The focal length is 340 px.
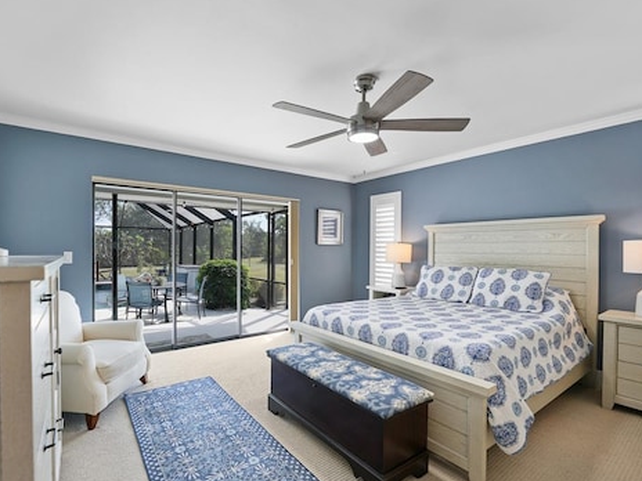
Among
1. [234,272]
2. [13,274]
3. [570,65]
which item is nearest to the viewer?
[13,274]

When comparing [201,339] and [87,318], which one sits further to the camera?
[201,339]

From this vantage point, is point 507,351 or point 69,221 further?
point 69,221

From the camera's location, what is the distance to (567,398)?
319cm

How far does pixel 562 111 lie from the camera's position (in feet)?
10.9

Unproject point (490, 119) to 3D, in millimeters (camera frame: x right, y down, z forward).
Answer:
(1571, -1139, 3459)

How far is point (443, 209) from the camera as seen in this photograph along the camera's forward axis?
4.78 meters

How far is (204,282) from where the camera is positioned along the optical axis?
4.61 m

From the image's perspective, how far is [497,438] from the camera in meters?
1.94

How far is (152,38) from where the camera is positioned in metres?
1.93

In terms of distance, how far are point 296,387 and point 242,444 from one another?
509mm

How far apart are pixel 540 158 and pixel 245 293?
3936 millimetres

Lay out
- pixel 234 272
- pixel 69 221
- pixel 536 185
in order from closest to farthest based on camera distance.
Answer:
pixel 69 221, pixel 536 185, pixel 234 272

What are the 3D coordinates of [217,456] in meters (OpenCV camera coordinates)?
(-0.66, 1.36, 1.99)

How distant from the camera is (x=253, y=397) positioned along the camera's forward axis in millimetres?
2831

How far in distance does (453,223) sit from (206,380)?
3576 millimetres

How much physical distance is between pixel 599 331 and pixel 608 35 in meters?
2.57

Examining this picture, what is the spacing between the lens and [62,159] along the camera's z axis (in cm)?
319

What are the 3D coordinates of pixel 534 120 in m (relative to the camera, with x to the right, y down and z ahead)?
(2.01, -1.13, 3.54)

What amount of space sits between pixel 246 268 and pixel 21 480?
4.13m

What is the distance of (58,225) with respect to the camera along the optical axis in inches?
124

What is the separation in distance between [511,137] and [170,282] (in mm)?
4370
